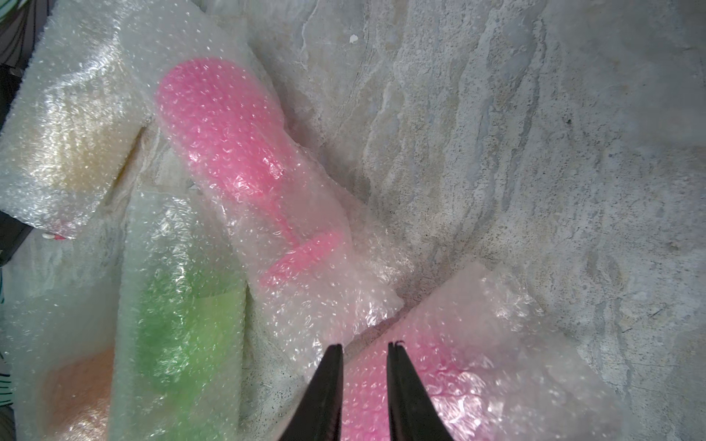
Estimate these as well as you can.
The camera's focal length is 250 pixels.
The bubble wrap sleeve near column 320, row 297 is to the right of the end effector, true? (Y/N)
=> N
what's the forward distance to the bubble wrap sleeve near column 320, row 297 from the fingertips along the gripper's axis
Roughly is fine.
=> 7 centimeters
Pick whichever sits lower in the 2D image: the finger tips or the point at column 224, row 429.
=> the point at column 224, row 429
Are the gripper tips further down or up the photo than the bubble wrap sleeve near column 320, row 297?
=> down
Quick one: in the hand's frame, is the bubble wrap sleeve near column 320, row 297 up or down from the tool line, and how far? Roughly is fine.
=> down: 3 centimeters
